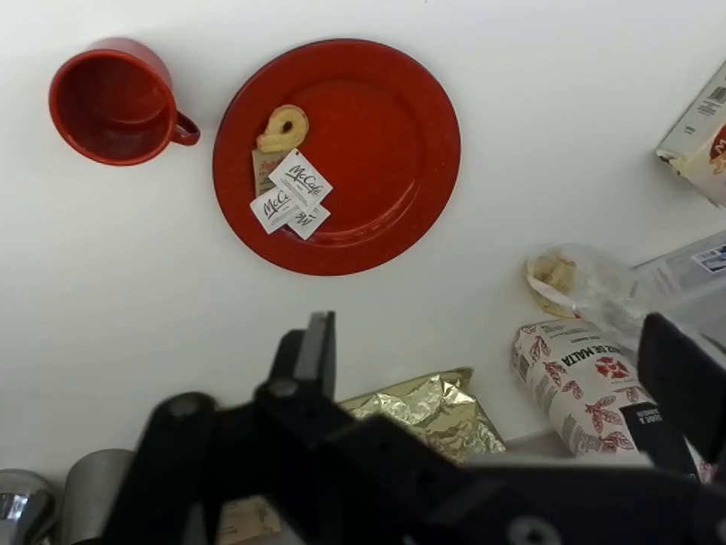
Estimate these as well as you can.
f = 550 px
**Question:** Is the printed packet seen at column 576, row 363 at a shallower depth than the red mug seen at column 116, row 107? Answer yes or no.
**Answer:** no

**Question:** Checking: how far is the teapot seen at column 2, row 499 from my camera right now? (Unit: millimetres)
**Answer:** 687 millimetres

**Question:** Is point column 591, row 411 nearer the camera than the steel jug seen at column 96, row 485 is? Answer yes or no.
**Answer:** yes

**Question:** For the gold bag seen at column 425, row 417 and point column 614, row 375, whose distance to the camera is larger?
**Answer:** the gold bag seen at column 425, row 417

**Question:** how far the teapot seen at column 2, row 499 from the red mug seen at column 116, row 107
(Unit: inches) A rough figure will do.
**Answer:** 20 inches

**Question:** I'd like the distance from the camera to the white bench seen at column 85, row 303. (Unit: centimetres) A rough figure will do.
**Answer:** 60 centimetres

